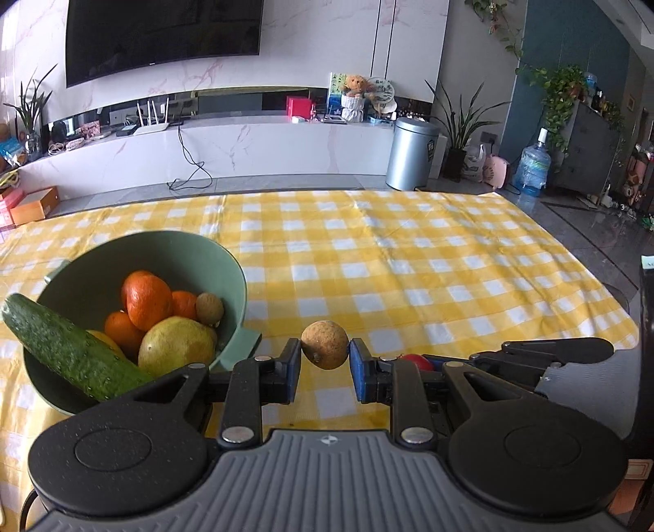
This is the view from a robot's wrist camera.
[request] Along the viewing direction, how far away is the green bowl at 241,287 (inches)?
[reply] 8.6 inches.
[request] Is there a small brown fruit in view? Yes or no?
[reply] Yes.
[request] At what distance from the camera does the spot at 238,303 appear (inches)?
[reply] 8.8 inches.
[request] distance from camera to the spot at 190,105 (inches)?
[reply] 58.3 inches.
